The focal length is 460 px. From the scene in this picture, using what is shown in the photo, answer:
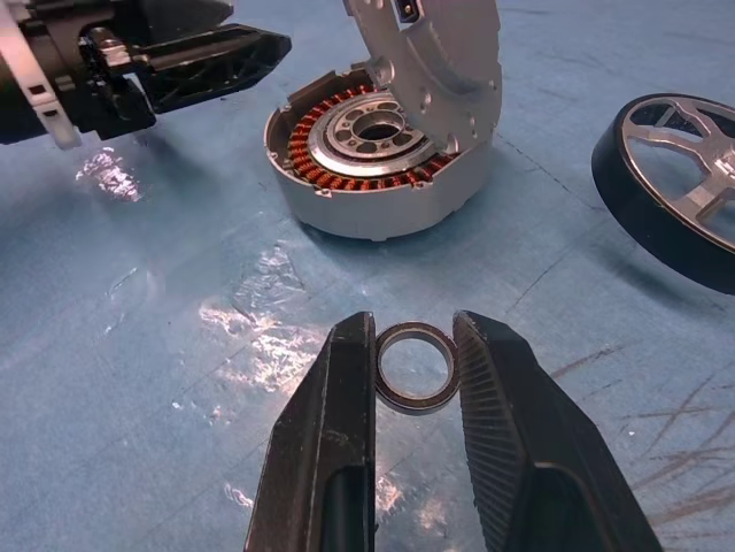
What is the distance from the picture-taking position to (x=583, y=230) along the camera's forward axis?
0.179m

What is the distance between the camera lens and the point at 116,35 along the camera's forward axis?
0.203 metres

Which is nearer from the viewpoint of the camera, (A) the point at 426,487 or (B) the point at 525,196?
(A) the point at 426,487

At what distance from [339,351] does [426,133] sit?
3.66 inches

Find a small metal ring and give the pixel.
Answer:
[414, 368]

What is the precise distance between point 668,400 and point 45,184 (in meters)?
0.305

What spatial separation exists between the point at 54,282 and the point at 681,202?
0.246m

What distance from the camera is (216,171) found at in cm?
23.4

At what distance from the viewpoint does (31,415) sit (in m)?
0.162

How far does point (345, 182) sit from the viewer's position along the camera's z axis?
0.565 feet

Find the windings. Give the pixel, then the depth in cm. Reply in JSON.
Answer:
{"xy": [430, 56], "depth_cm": 13.6}

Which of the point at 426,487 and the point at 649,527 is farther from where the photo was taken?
the point at 426,487

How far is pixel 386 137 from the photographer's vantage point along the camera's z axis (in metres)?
0.191

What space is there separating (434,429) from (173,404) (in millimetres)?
90

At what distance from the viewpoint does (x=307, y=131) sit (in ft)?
0.629

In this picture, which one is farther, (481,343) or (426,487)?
(426,487)

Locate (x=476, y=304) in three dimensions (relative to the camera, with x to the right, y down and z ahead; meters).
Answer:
(0.041, 0.010, 0.166)

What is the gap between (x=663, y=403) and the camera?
0.136 meters

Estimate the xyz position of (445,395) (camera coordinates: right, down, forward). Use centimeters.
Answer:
(2.0, 2.9, 11.2)
